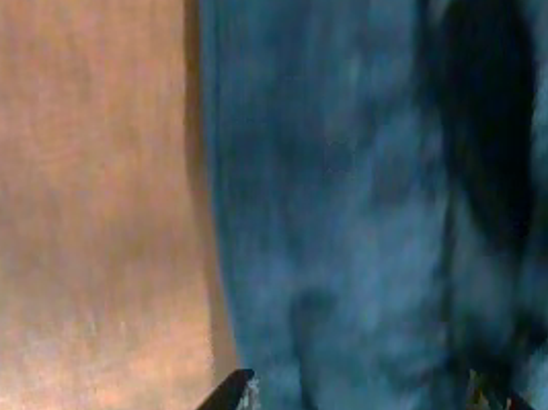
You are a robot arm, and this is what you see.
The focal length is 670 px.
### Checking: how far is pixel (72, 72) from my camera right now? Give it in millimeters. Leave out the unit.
115

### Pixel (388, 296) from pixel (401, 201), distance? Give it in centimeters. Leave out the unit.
1.8

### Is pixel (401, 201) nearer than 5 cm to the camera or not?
no

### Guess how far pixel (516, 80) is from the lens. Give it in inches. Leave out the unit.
4.5

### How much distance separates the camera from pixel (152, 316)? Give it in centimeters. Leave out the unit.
12.4

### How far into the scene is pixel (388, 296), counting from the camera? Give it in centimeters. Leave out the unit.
12.3

